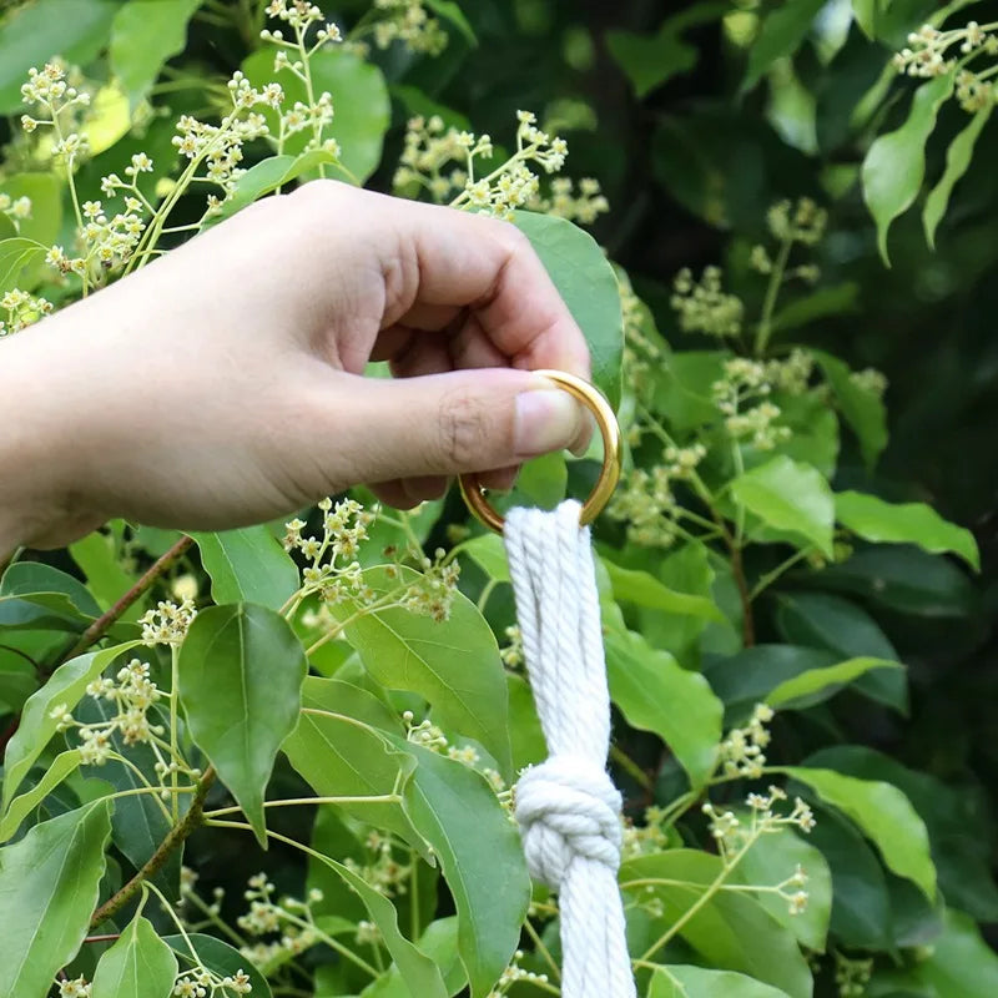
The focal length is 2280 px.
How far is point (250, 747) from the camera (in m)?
0.559
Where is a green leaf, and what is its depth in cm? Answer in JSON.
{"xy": [241, 695], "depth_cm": 56.8}
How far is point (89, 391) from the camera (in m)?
0.561
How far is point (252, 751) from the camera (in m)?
0.559
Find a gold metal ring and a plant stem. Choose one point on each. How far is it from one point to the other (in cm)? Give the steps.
Gold metal ring: pixel (608, 455), depth ~ 59.0 cm
Plant stem: pixel (307, 801), depth ~ 62.3 cm
Difference in the image plane ~ 12.3 cm
Depth difference = 62.3 - 59.0 = 3.3 cm
Distance = sqrt(difference in the image plane**2 + depth difference**2) = sqrt(12.3**2 + 3.3**2) = 12.7 cm
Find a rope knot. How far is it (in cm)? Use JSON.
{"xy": [568, 817], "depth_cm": 57.9}
